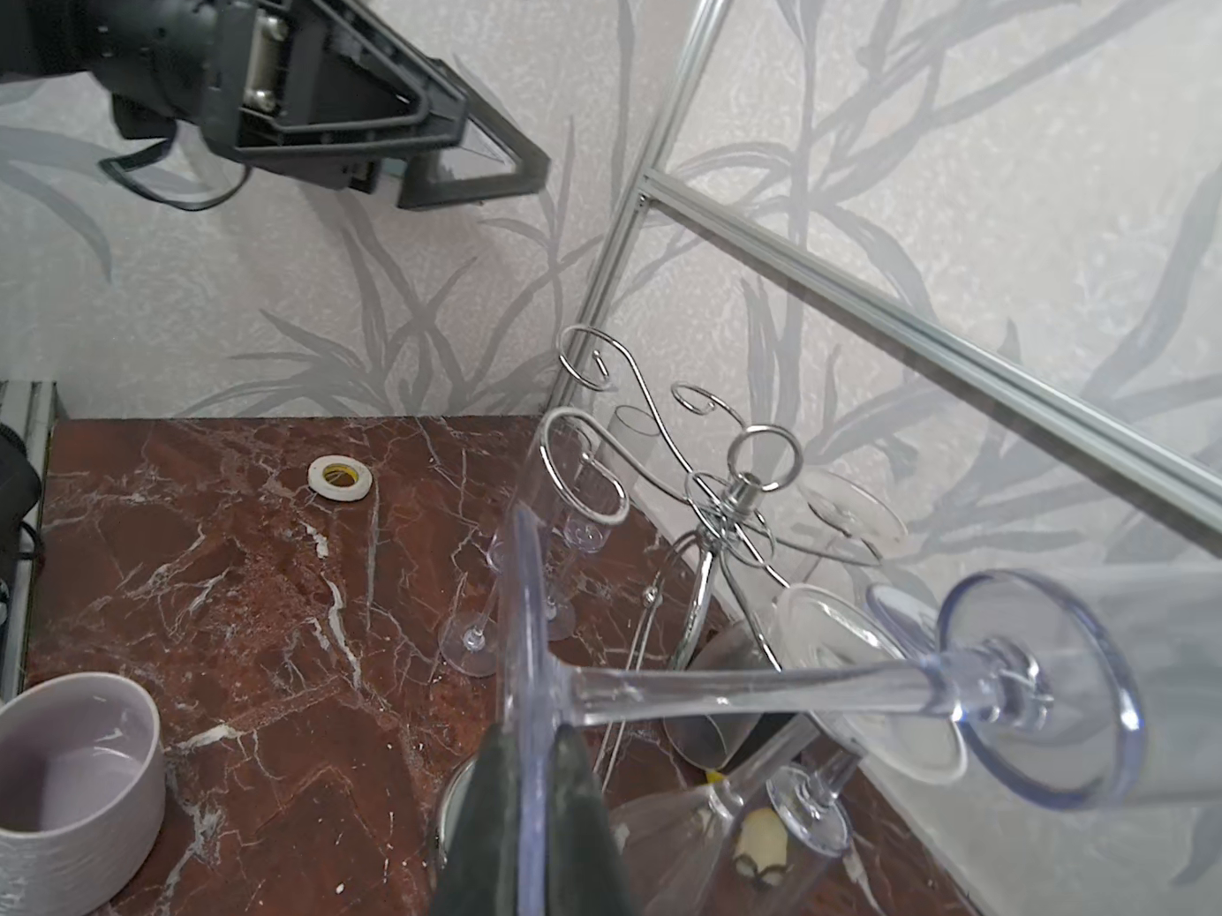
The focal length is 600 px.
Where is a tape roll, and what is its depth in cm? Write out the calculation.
Pixel: (343, 480)
Edges: (309, 470), (372, 486)
Size in the image = √((372 - 309)² + (486 - 470)²) = 65 px
Physical size ≈ 7.6 cm
Depth = focal length · physical size / size in the image = 600 · 7.6 / 65 = 70.2 cm
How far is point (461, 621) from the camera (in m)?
0.608
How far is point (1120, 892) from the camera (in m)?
0.498
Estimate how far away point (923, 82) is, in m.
0.619
